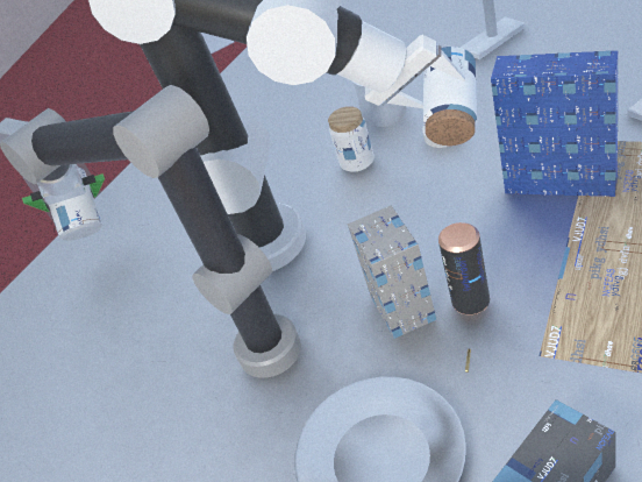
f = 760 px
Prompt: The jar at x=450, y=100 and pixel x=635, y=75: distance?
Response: 53.3 cm

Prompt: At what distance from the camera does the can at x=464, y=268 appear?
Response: 98.6 cm

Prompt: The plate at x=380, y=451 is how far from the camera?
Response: 93.8 cm

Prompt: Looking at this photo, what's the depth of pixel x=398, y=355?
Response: 103.8 cm

